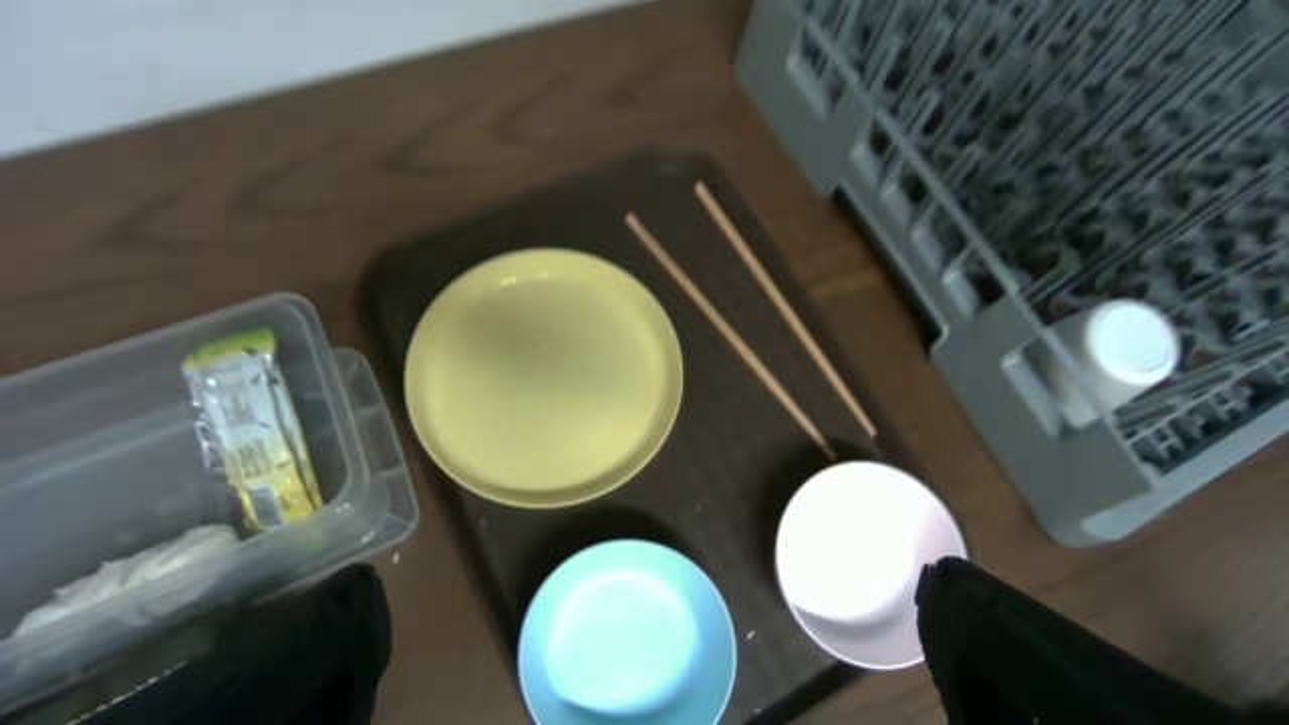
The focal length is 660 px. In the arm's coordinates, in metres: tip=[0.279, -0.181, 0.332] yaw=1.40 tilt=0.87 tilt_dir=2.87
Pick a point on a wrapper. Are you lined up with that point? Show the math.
Wrapper: at (248, 427)
Where the gripper would land if lowered straight down: (580, 635)
Offset right in the picture ≈ -0.188 m
Offset up in the picture ≈ 0.102 m
Picture right, in the arm's axes = (cos(yaw), sin(yaw)) = (cos(1.40), sin(1.40)) = (0.170, 0.985)
Picture up, in the arm's axes = (-sin(yaw), cos(yaw)) = (-0.985, 0.170)
Move = offset right × picture right + offset up × picture up = -0.188 × (0.170, 0.985) + 0.102 × (-0.985, 0.170) = (-0.132, -0.168) m
New position = tip + move = (0.279, -0.181) + (-0.132, -0.168) = (0.147, -0.349) m
Length of the move = √((-0.132)² + (-0.168)²) = 0.214 m
Lined up (within 0.02 m)? 0.214 ≥ 0.02, so no
